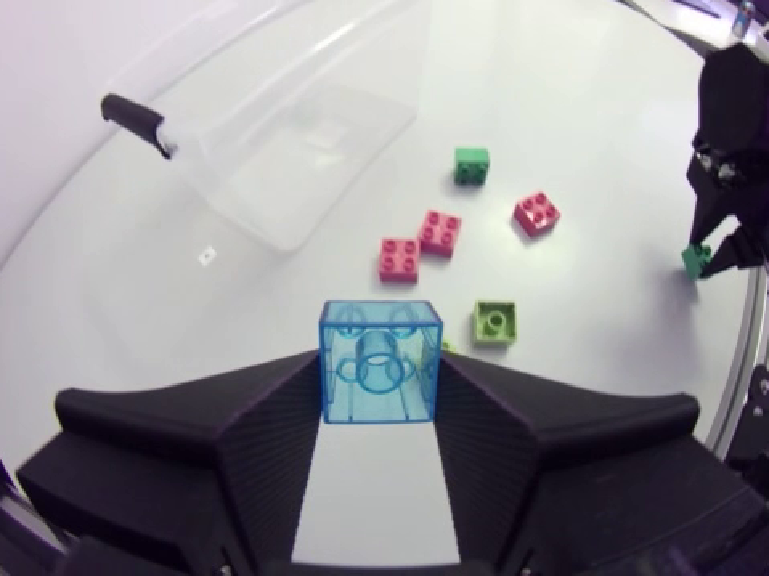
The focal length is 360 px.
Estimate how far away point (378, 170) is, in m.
0.36
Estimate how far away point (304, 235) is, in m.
0.33
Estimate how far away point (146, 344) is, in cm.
29.9
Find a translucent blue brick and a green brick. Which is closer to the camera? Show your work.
Translucent blue brick: pixel (379, 334), depth ≈ 9.7 cm
Green brick: pixel (493, 312), depth ≈ 27.4 cm
Compare the depths: 9.7 < 27.4
Closer: translucent blue brick
